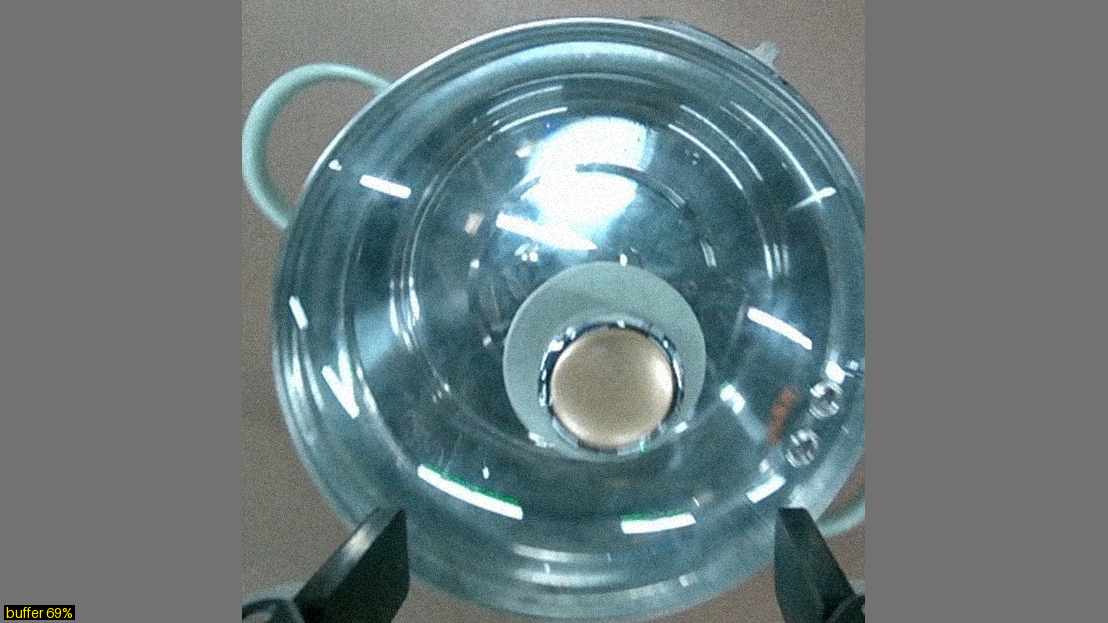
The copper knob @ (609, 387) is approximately 3.9 cm in width.
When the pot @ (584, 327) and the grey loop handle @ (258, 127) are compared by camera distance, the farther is the grey loop handle.
